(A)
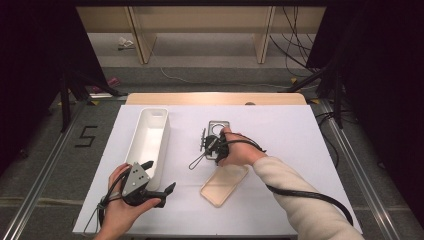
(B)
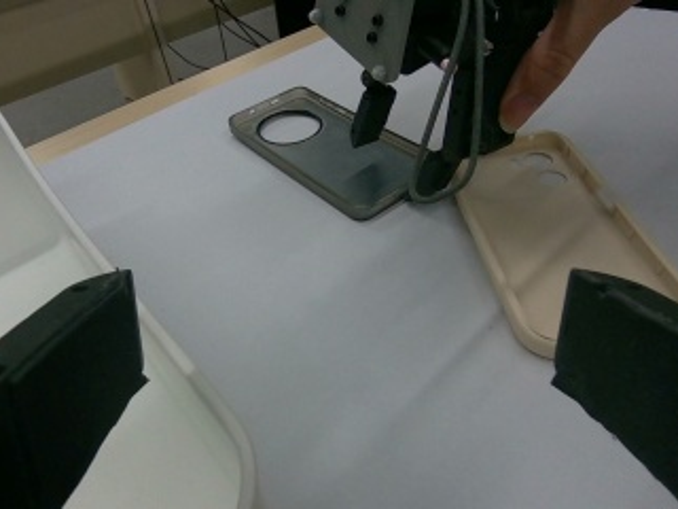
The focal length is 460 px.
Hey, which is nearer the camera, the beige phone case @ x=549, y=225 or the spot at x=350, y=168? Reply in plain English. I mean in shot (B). That's the beige phone case @ x=549, y=225.
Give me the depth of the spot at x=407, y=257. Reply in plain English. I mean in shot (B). I'd say 26.1cm.
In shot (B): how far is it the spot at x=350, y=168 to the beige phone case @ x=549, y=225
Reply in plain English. Best guess: 13.3cm.
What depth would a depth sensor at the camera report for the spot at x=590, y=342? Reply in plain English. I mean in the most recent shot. Around 8.9cm.
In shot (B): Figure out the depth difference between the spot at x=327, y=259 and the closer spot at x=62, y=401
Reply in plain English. Close to 20.1cm.
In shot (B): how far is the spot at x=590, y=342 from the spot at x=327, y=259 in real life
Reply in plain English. About 18.4cm.
